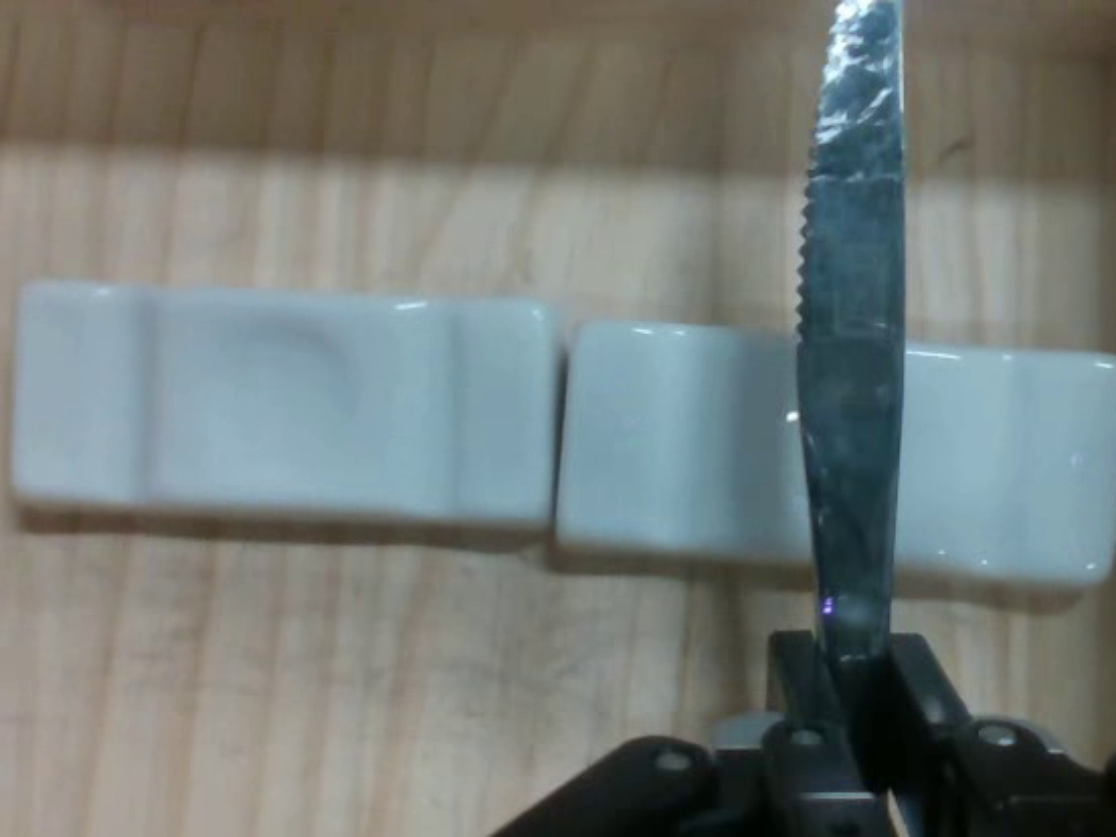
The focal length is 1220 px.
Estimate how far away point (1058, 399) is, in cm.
24.1
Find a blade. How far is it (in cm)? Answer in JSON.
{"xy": [852, 273], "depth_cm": 17.2}
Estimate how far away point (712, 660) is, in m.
0.253
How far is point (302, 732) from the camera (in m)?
0.253
